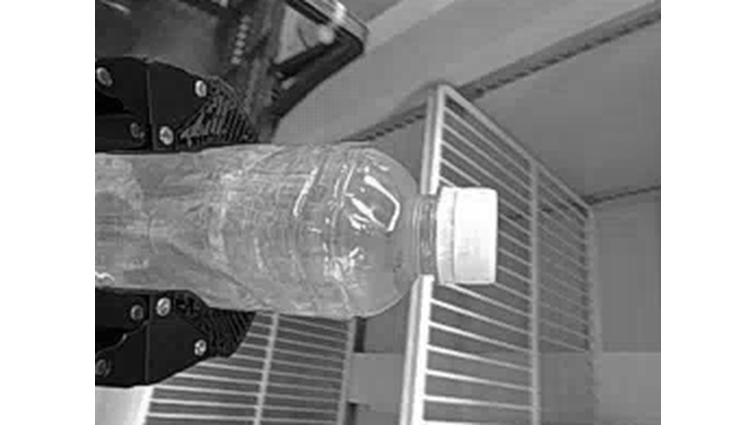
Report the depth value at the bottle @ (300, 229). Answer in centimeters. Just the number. 13.7
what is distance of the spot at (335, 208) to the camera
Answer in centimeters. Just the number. 13.7
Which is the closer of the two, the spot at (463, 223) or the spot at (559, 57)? spot at (463, 223)
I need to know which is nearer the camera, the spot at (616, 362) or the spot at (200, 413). spot at (616, 362)
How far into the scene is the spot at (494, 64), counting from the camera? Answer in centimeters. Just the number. 39.0
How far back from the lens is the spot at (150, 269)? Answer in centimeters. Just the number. 14.9
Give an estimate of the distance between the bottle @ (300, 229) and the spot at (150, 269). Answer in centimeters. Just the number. 5.0
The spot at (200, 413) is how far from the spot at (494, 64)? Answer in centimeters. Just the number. 61.8
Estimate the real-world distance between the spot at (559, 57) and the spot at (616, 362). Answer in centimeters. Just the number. 36.7
